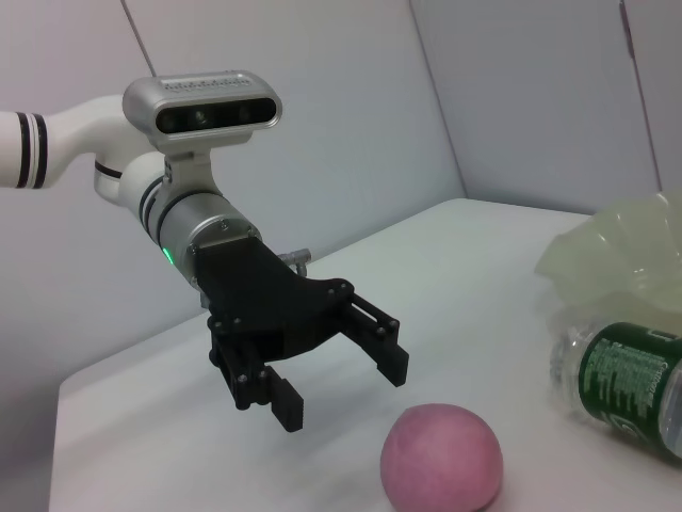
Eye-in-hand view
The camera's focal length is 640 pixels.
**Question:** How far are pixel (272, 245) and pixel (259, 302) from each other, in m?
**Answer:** 0.534m

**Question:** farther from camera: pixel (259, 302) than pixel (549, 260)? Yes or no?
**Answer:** No

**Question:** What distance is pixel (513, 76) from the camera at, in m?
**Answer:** 0.754m

